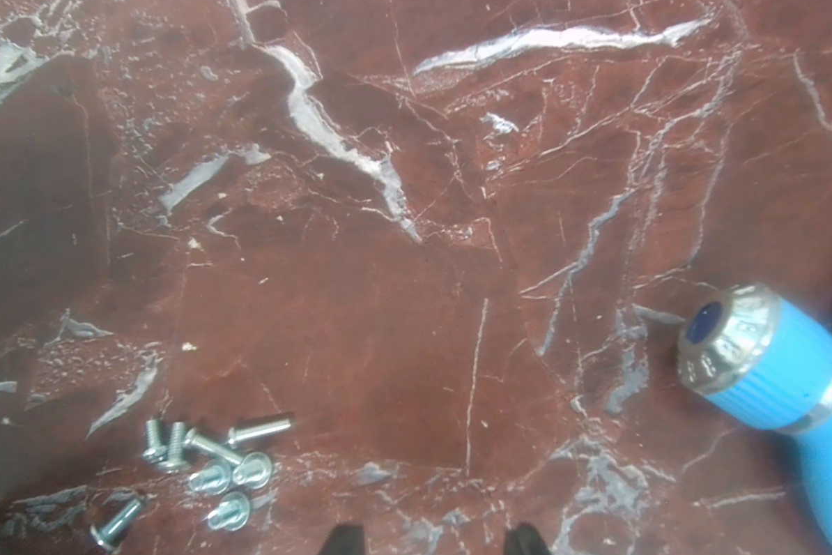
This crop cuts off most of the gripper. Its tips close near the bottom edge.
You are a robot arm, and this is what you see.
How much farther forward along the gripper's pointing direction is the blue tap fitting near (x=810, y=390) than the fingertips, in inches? 1.9 in.
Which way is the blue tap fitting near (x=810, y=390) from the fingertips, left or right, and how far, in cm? Right by 11.0 cm.
